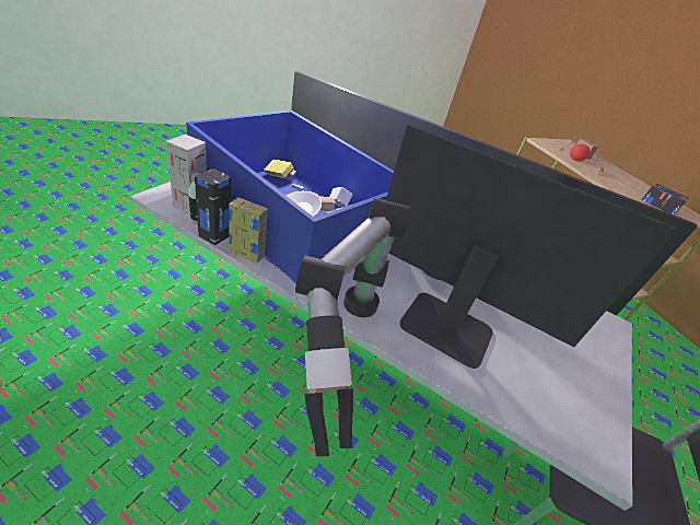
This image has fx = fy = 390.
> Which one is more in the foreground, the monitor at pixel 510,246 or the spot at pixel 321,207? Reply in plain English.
In the depth comparison of the monitor at pixel 510,246 and the spot at pixel 321,207, the closer one is the monitor at pixel 510,246.
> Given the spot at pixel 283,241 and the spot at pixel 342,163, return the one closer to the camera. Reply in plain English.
Of the spot at pixel 283,241 and the spot at pixel 342,163, the one in front from the camera's view is the spot at pixel 283,241.
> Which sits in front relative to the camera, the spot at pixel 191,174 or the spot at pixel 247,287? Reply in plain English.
Of the spot at pixel 191,174 and the spot at pixel 247,287, the lower depth value goes to the spot at pixel 191,174.
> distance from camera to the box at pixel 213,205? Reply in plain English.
Relative to the camera, the box at pixel 213,205 sits at a depth of 1.01 m.
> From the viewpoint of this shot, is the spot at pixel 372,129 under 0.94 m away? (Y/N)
N
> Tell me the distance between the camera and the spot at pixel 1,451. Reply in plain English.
Along the camera's viewing axis, the spot at pixel 1,451 is 1.38 m out.
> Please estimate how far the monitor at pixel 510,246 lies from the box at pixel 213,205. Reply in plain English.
Going straight from the monitor at pixel 510,246 to the box at pixel 213,205 covers 0.73 m.
